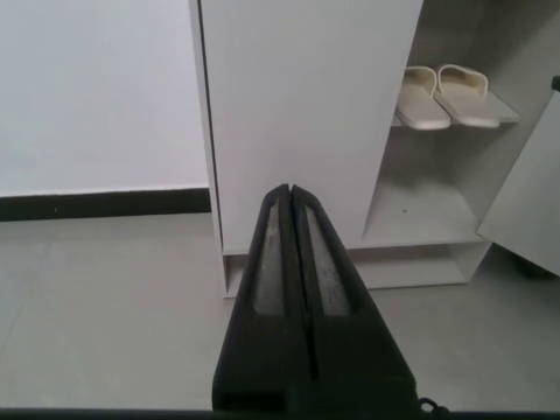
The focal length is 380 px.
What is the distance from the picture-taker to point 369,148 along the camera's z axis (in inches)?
23.13

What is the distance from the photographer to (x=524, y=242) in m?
0.71

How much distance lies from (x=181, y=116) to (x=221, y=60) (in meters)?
0.37

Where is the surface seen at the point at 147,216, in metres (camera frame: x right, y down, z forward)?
(-0.337, 0.016, 0.948)

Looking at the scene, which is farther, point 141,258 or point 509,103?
point 141,258

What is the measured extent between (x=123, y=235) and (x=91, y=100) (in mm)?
320

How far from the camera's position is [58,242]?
0.88 m

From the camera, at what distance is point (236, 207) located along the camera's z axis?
628 millimetres

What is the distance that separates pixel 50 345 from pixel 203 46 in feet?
2.12

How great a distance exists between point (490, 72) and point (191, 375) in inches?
31.08

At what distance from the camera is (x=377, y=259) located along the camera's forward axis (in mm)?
877

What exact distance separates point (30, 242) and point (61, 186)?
0.15 m

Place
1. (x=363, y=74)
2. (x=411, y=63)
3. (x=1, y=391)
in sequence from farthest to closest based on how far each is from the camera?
(x=411, y=63) > (x=1, y=391) > (x=363, y=74)

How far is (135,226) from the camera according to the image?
924 millimetres

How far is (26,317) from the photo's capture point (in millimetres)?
751

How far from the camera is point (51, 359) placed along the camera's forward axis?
69.7cm

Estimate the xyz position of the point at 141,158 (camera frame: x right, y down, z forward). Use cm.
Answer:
(-32.1, -12.1, 86.3)

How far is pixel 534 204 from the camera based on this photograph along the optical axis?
0.66 meters

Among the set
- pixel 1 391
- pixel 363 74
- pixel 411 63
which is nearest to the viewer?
pixel 363 74

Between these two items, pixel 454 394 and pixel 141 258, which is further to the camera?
pixel 141 258

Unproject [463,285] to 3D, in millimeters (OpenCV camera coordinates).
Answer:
(415, 170, 879)

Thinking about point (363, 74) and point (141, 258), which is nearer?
point (363, 74)

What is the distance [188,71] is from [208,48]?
0.31 metres
